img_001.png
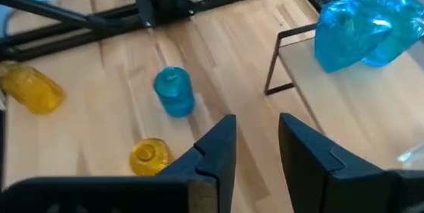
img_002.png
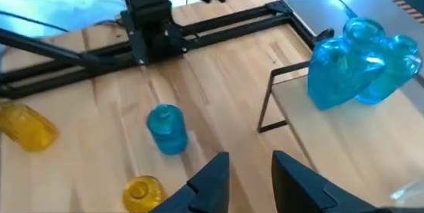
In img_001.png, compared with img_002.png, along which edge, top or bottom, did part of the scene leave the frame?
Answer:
Top.
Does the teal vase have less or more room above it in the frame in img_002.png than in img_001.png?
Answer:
More.
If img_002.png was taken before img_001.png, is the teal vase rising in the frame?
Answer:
Yes.
